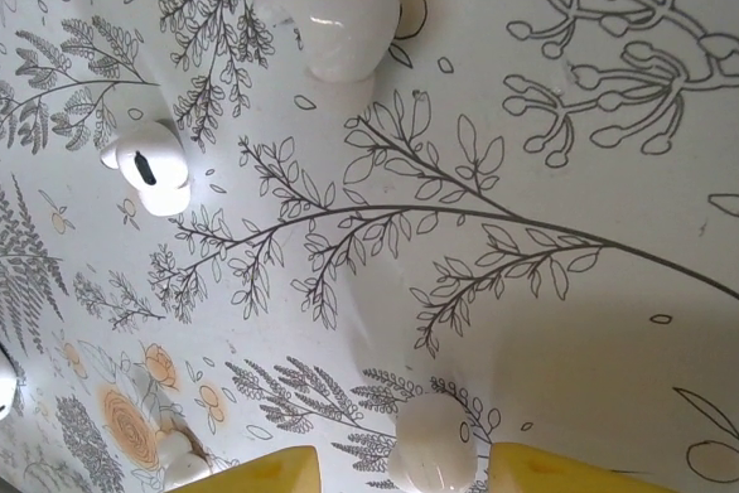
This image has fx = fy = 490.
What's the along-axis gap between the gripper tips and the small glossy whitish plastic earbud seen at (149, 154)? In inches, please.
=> 1.8
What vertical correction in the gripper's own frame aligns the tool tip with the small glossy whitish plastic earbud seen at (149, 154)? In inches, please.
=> up: 2.0
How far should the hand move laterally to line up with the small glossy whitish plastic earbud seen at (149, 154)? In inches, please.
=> left: 2.3
